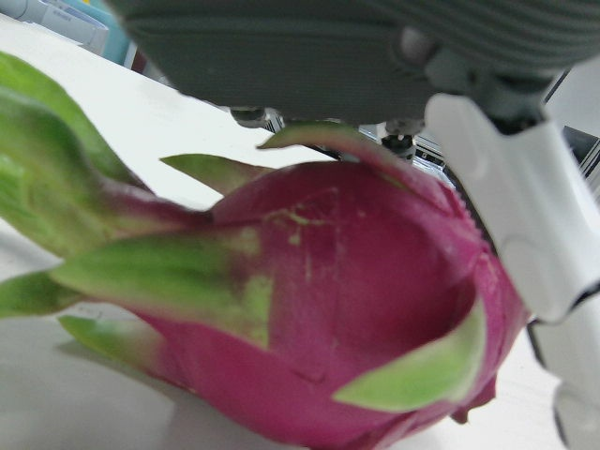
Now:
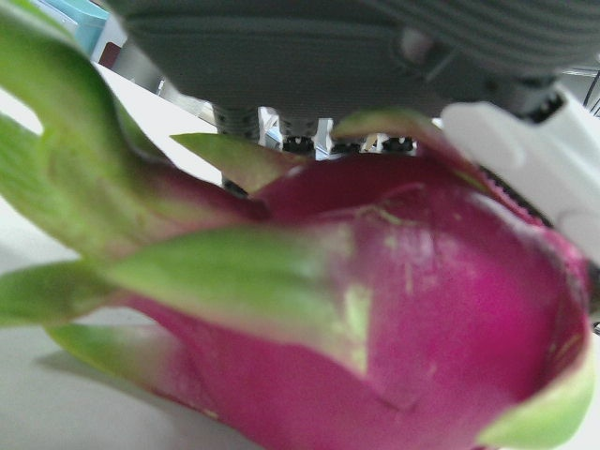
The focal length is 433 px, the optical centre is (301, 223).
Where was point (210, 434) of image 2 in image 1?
[197, 406]
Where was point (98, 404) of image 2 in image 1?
[103, 382]
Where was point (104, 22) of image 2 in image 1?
hidden
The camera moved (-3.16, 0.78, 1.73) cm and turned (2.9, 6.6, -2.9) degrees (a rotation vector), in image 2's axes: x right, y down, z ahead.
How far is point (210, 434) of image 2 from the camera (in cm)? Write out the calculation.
Match in image 1: (197, 406)
Lens distortion: small
With the camera's turn undone = (197, 406) rotated by (-2.9, -6.6, 2.9) degrees = (129, 433)
Parallax in x = 129 - 210 = -81 px
Pixels from centre = 129 - 301 = -172 px
Depth = (focal length × move right - pixels from centre × move ahead) / parallax = (433 × (-3.16) - (-172) × 1.73) / (-81) = (-1368.28 - (-297.56)) / (-81) = -1070.72 / (-81) = 13.2 cm
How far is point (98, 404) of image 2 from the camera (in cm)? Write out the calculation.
Match in image 1: (103, 382)
Lens distortion: small
With the camera's turn undone = (103, 382) rotated by (-2.9, -6.6, 2.9) degrees = (25, 406)
Parallax in x = 25 - 98 = -73 px
Pixels from centre = 25 - 301 = -276 px
Depth = (focal length × move right - pixels from centre × move ahead) / parallax = (433 × (-3.16) - (-276) × 1.73) / (-73) = (-1368.28 - (-477.48)) / (-73) = -890.8 / (-73) = 12.2 cm
